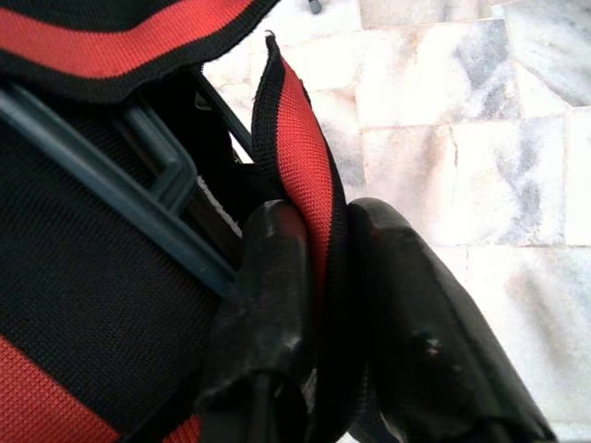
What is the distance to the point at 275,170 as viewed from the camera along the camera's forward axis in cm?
8.2

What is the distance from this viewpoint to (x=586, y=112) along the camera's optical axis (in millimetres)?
783

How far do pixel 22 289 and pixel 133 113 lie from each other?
4.9 centimetres

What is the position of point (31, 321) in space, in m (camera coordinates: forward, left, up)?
(0.078, 0.056, -0.022)

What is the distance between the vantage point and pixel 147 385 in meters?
0.083

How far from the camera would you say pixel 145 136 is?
0.099 m

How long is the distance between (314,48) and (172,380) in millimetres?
941

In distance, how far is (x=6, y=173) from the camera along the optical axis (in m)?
0.079

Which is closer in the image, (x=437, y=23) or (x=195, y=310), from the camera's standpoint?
(x=195, y=310)

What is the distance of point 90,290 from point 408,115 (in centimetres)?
84.5

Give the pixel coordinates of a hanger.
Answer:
(111, 185)

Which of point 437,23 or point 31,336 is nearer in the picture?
point 31,336

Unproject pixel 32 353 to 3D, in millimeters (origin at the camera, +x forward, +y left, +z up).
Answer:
(78, 55, -28)

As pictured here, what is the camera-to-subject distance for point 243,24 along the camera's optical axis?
102 millimetres

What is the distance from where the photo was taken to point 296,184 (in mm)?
80

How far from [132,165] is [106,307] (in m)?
0.036

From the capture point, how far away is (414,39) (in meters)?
0.879
